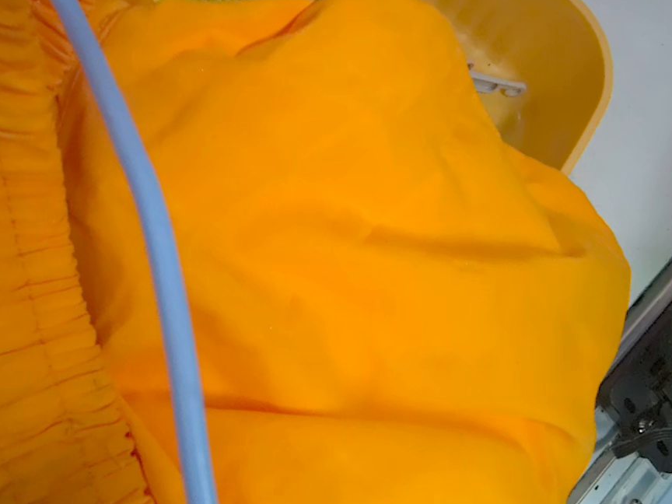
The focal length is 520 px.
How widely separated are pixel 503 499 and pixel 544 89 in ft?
0.962

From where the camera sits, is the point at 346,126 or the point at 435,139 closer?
the point at 346,126

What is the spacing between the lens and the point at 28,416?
10.6cm

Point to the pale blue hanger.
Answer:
(164,239)

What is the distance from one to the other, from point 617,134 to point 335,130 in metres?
0.343

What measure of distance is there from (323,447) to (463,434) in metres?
0.047

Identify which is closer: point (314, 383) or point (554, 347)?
point (314, 383)

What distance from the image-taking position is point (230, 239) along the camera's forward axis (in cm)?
14.3

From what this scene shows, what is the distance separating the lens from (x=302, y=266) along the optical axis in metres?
0.150

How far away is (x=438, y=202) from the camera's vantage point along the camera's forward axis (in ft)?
0.589

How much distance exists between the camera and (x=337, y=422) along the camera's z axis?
144 millimetres

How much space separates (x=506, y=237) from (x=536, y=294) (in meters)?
0.020

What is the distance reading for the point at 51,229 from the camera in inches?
4.54

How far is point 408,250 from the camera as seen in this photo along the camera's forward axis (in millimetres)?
167

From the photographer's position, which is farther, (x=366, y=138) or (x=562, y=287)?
(x=562, y=287)

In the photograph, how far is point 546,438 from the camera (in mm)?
183

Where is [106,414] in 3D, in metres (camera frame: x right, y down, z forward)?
(-0.054, 0.036, 0.114)

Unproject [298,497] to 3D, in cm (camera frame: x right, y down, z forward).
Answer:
(-1.0, 6.0, 13.2)
